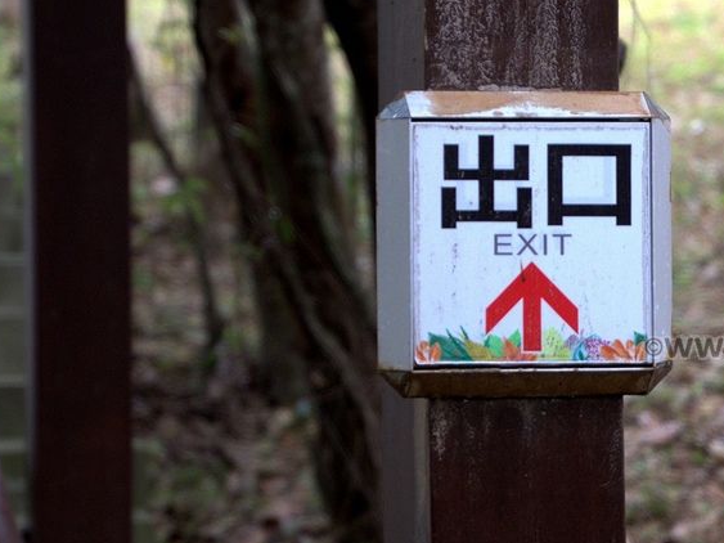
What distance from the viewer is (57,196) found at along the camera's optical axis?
375cm

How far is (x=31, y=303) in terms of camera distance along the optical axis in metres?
3.75

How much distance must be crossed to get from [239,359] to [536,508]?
16.9ft

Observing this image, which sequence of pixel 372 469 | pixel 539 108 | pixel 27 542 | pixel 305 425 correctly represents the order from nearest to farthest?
pixel 539 108 → pixel 27 542 → pixel 372 469 → pixel 305 425

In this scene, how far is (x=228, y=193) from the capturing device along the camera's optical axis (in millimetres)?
6041

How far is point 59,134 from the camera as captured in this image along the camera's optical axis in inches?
148

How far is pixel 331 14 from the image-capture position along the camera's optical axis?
404 cm

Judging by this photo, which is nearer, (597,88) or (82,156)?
(597,88)

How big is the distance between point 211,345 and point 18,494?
91.0 inches

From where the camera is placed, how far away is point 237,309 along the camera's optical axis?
653cm

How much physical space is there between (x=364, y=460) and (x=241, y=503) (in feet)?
4.51

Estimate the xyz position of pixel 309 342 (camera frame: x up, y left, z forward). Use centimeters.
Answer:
(-22, 17, 491)

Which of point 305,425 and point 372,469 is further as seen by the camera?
point 305,425

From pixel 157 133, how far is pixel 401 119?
17.8 ft

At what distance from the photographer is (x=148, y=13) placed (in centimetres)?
1206

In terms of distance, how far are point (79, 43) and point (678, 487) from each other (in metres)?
2.50

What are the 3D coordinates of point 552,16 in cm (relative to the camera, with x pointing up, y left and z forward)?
(29, -22, 178)

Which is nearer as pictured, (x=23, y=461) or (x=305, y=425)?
(x=23, y=461)

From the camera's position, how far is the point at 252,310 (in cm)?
717

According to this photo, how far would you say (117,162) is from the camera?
3.82m

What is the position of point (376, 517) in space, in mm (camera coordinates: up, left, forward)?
(-742, -43, 4717)

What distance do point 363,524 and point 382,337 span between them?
326 cm

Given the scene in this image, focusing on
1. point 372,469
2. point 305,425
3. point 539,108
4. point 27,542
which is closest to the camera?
point 539,108
